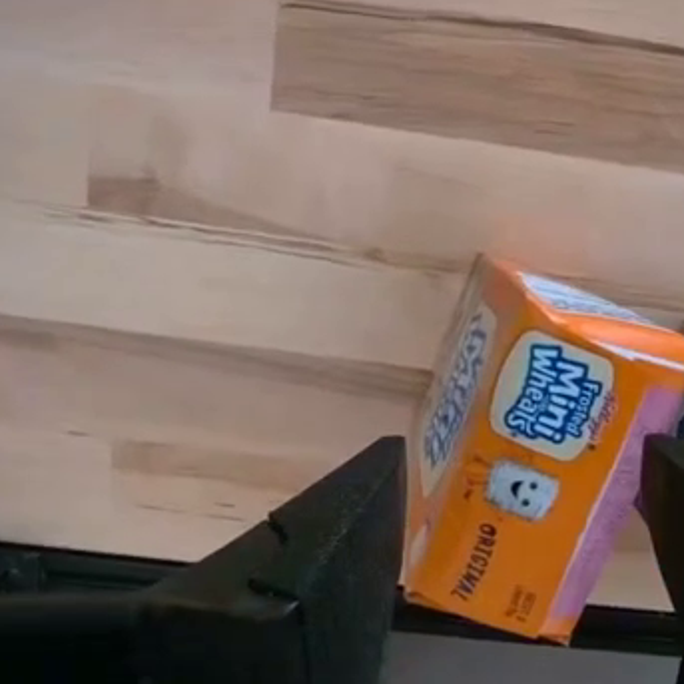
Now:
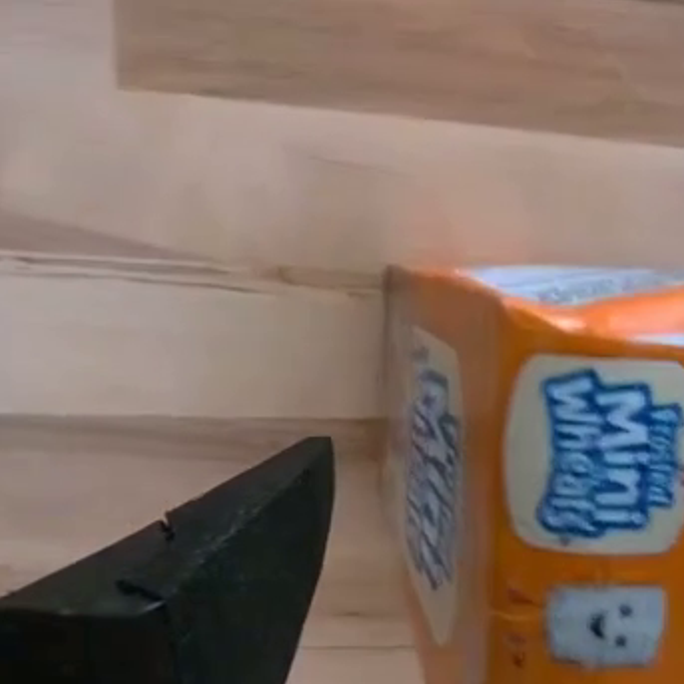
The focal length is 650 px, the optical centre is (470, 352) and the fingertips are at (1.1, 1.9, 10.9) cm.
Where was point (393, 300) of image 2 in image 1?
[473, 278]
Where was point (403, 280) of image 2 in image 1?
[484, 266]
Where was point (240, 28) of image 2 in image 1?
[359, 69]
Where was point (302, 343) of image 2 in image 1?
[383, 307]
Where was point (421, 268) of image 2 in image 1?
[497, 260]
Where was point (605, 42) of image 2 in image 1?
[644, 89]
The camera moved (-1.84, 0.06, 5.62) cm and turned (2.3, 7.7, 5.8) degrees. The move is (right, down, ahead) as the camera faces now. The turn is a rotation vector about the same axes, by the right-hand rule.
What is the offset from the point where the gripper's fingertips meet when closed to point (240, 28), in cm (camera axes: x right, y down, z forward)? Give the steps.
Same point in image 1: (359, 69)
Lens distortion: small
Corrected for the turn = (359, 69) rotated by (-2.3, -7.7, -5.8) degrees = (241, 107)
Disparity in y = 107 − 28 = 79 px
Pixels from centre = 107 − 352 = -245 px
Depth = (focal length × move down − pixels from centre × move ahead) / disparity = (650 × 0.06 − (-245) × 5.62) / 79 = (39 − (-1376.9)) / 79 = 1415.9 / 79 = 17.9 cm
Right of the camera = (x − centre x) × depth / focal length = (240 − 470) × 17.9 / 650 = -6.3 cm
Down from the camera = (y − centre y) × depth / focal length = (28 − 352) × 17.9 / 650 = -8.9 cm
Offset = (right, down, depth) − fingertips = (-6.3, -8.9, 17.9) − (1.1, 1.9, 10.9) = (-7.4, -10.8, 7.0) cm
Would the fingertips close on that exact spot? no
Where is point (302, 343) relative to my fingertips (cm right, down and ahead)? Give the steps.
Same point in image 1: (383, 307)
Lens distortion: small, but the parallax is too slight for a reliable depth
Depth by eye ≈ 19.2 cm
Right of the camera = (x − centre x) × depth / focal length = (302 − 470) × 19.2 / 650 = -5.0 cm
Down from the camera = (y − centre y) × depth / focal length = (343 − 352) × 19.2 / 650 = -0.3 cm
Offset = (right, down, depth) − fingertips = (-5.0, -0.3, 19.2) − (1.1, 1.9, 10.9) = (-6.1, -2.2, 8.3) cm
Would the fingertips close on that exact spot? no
